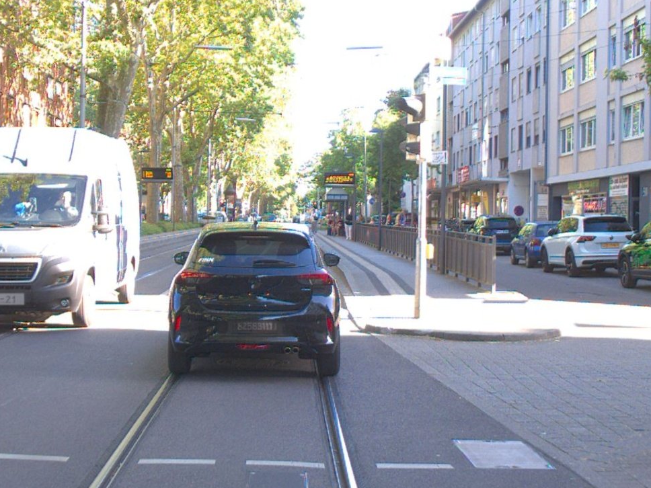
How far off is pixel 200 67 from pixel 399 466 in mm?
70045

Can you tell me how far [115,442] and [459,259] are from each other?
17023 mm

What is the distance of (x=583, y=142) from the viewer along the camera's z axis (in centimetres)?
4803

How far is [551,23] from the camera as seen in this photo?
52.7 meters

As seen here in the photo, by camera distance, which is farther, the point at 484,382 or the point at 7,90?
the point at 7,90

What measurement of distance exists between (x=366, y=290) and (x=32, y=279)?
8141 millimetres

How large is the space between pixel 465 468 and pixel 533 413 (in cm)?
211

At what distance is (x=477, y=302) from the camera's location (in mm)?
18519

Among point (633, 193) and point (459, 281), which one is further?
point (633, 193)

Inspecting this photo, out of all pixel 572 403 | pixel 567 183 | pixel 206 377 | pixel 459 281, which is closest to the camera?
pixel 572 403

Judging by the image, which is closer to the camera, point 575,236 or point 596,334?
point 596,334

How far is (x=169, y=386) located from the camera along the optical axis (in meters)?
9.81

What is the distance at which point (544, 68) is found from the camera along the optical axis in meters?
55.2

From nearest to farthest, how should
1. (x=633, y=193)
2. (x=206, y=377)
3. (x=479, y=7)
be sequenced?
(x=206, y=377) < (x=633, y=193) < (x=479, y=7)

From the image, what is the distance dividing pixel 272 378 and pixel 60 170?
20.6 feet

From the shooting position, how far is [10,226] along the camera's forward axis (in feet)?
47.0

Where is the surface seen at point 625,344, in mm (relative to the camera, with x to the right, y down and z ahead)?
(3639, 1162, 13429)

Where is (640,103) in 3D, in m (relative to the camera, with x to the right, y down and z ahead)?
(11.41, -4.87, 39.85)

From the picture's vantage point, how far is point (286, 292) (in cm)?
1000

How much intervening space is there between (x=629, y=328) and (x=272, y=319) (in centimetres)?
723

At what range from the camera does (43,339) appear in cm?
1303

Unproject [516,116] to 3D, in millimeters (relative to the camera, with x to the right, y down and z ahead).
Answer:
(10767, -6892, 61854)

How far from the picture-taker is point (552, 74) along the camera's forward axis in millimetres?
52503
